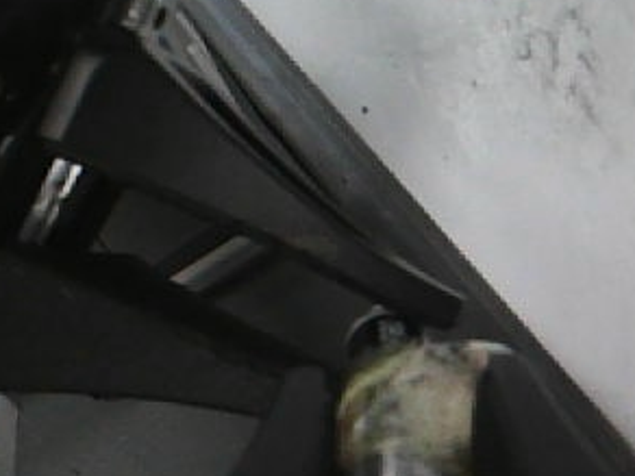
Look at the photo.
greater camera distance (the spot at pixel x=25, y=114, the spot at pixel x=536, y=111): The spot at pixel x=536, y=111
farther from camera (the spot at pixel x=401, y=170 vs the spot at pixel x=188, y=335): The spot at pixel x=401, y=170
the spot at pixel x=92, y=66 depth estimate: 17.0 centimetres
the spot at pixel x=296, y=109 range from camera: 33.2 centimetres
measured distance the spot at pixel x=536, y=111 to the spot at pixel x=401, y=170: 5.3 centimetres
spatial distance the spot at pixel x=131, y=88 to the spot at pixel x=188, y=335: 4.0 centimetres
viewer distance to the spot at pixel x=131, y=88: 17.0 centimetres
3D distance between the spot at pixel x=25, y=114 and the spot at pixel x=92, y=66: 1.4 centimetres
